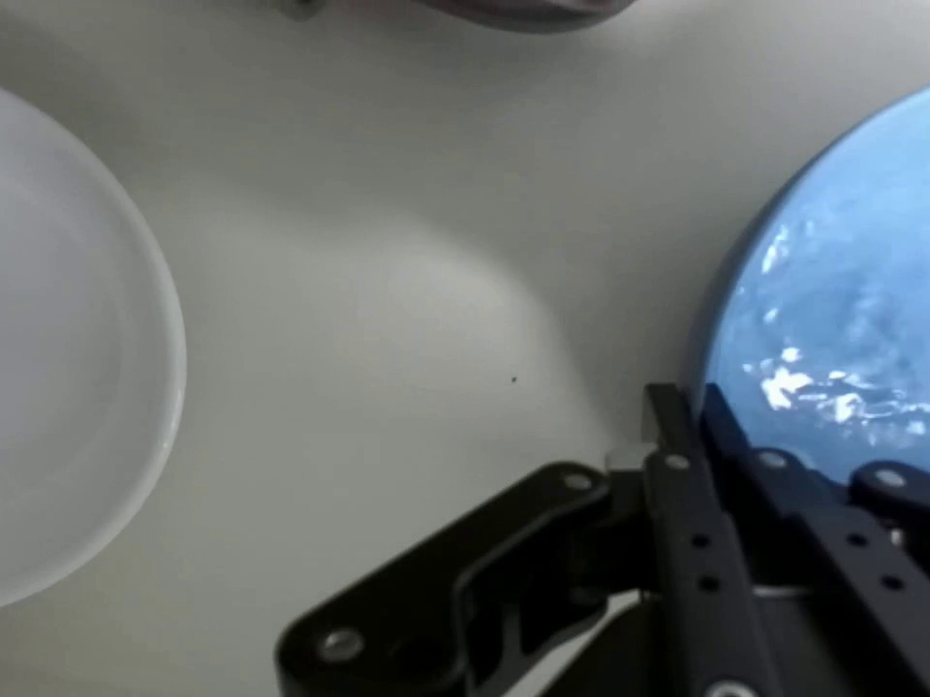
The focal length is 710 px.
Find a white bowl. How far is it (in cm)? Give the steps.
Pixel: (57, 322)
Edge pixels: (58, 125), (58, 580)
Apparent size = 580 - 125 = 455 px
Physical size ≈ 11.1 cm
Depth = focal length × physical size / apparent size = 710 × 11.1 / 455 = 17.3 cm
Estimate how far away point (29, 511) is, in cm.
18.8
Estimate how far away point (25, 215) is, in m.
0.185
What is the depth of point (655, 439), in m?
0.147
